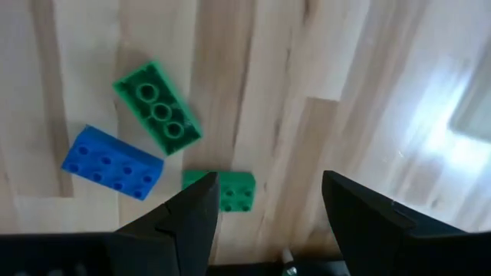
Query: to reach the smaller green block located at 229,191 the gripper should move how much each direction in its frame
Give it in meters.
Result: 0.030 m left, 0.066 m down, 0.094 m forward
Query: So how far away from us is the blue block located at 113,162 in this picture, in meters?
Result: ~0.185 m
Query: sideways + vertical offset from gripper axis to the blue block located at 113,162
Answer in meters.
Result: 0.114 m left, 0.027 m down
